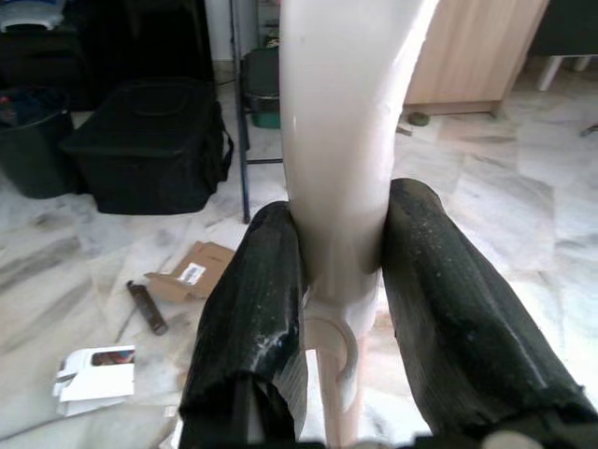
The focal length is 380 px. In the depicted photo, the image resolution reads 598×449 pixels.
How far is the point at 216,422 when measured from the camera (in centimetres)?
6.3

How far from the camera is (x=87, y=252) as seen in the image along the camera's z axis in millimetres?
1019

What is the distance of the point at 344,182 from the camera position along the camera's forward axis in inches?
2.76

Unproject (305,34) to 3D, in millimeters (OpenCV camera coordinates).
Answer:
(1, -30, 61)

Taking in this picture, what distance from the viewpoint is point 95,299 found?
0.915 meters

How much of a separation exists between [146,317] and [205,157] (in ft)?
1.523

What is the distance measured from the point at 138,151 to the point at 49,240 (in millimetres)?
372

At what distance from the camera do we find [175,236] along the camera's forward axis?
1.071m

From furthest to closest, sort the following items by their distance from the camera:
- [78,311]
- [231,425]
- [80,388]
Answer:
[78,311] > [80,388] > [231,425]

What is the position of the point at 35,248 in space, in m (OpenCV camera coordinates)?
(-0.713, 0.076, 1.022)

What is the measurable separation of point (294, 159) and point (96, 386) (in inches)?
33.12

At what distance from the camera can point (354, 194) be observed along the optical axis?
71 millimetres

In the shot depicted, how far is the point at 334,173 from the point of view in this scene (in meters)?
0.069

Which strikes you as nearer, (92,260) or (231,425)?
(231,425)

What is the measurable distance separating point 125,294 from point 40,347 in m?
0.199

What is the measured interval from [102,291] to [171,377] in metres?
0.303

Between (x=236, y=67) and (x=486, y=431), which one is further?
(x=236, y=67)

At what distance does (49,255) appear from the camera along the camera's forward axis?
1.005 meters

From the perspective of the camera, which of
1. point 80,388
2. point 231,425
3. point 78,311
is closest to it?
point 231,425

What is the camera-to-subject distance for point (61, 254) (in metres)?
1.008

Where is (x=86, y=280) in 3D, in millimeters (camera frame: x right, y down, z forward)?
(-537, 151, 953)

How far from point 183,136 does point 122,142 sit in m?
0.153

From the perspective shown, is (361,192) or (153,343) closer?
(361,192)
